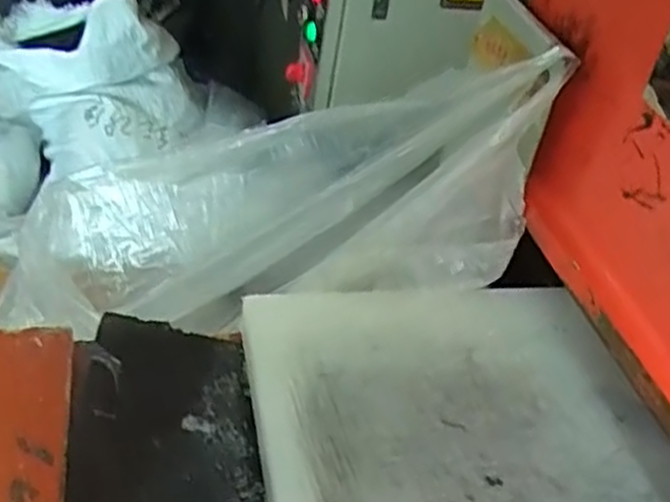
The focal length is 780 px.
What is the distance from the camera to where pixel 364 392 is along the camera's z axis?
584 millimetres

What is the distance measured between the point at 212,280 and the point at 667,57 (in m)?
0.454

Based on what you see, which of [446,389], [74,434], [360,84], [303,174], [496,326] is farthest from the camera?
[360,84]

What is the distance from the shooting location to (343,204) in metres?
0.732

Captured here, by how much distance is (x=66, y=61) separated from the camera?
46.91 inches

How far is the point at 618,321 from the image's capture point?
0.600 metres

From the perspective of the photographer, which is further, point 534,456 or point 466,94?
point 466,94

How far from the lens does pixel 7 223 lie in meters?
1.272

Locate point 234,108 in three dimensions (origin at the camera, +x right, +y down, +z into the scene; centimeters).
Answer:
(-19.7, -28.1, 154.5)

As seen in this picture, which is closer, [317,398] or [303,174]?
[317,398]

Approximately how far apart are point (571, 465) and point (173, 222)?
1.617 ft

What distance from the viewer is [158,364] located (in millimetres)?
601

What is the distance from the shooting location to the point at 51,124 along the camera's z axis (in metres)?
1.317

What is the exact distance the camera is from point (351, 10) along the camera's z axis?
1127 mm

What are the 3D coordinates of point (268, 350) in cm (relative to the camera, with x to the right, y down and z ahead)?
(-5.3, 7.9, 62.3)

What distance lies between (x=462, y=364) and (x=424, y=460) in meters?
0.108

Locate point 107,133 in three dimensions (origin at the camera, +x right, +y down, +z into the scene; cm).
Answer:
(-37.4, -19.3, 129.4)

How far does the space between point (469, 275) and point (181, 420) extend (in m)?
0.266

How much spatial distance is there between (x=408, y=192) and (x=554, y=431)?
0.797 ft

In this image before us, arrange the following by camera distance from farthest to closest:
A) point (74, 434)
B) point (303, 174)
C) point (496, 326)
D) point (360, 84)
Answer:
point (360, 84) → point (303, 174) → point (496, 326) → point (74, 434)

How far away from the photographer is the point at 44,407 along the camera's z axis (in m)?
0.549

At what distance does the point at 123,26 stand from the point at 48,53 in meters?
0.129

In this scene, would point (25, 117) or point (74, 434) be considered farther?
point (25, 117)
